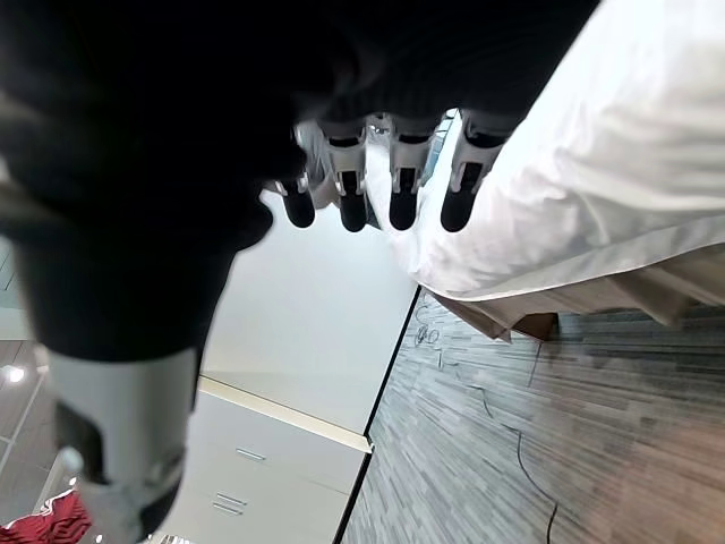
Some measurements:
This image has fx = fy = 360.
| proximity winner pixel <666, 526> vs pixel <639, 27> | pixel <639, 27> |
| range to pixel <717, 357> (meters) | 0.591 |
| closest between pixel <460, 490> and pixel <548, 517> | pixel <548, 517> |
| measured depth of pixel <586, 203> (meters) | 0.333 |
